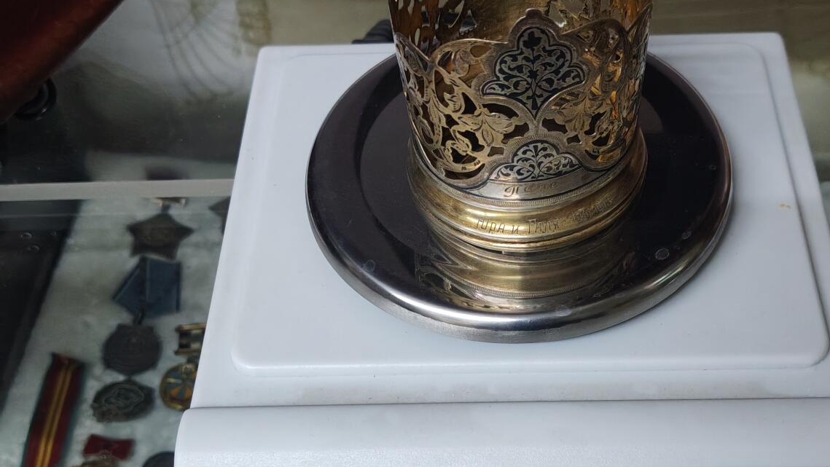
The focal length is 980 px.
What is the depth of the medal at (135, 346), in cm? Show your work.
Endpoints: (102, 350), (161, 350)
Physical size ≈ 3.9 cm
Size in pixels = 161 − 102 = 59 px
Depth = focal length × physical size ÷ size in pixels = 980 × 3.9 ÷ 59 = 64.8 cm
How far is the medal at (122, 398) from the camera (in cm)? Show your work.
Endpoints: (91, 408), (154, 393)
Physical size ≈ 4.1 cm
Size in pixels = √((154 − 91)² + (408 − 393)²) = 65 px
Depth = focal length × physical size ÷ size in pixels = 980 × 4.1 ÷ 65 = 61.8 cm
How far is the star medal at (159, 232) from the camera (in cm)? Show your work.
Endpoints: (127, 232), (192, 232)
Physical size ≈ 4.6 cm
Size in pixels = 192 − 127 = 65 px
Depth = focal length × physical size ÷ size in pixels = 980 × 4.6 ÷ 65 = 69.4 cm
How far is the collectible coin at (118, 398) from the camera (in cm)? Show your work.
Endpoints: (90, 407), (154, 393)
Physical size ≈ 4.1 cm
Size in pixels = √((154 − 90)² + (407 − 393)²) = 66 px
Depth = focal length × physical size ÷ size in pixels = 980 × 4.1 ÷ 66 = 60.9 cm
